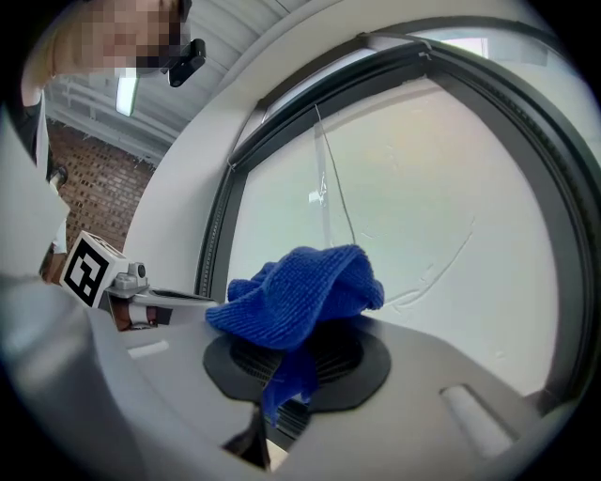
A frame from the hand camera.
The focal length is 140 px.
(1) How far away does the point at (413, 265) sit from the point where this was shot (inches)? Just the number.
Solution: 6.6
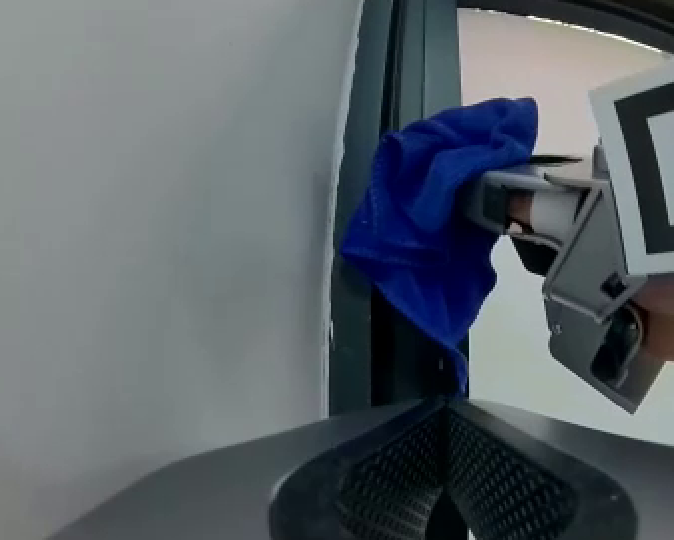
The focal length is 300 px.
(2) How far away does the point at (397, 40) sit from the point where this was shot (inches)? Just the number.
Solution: 8.6
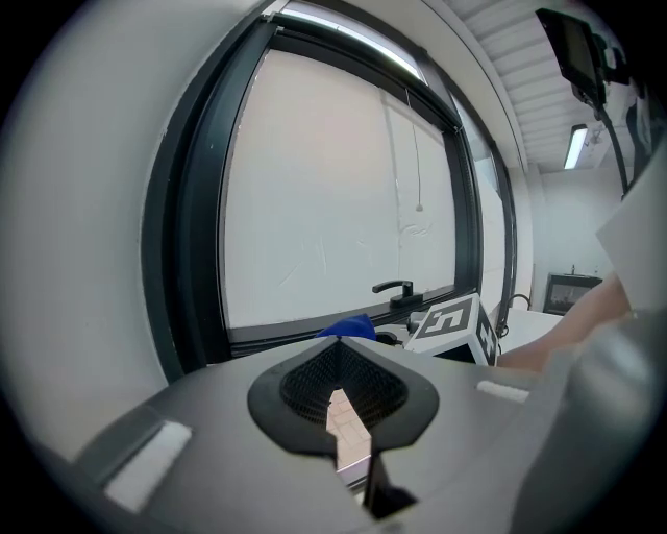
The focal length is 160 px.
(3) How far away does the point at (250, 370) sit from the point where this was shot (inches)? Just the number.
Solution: 2.5
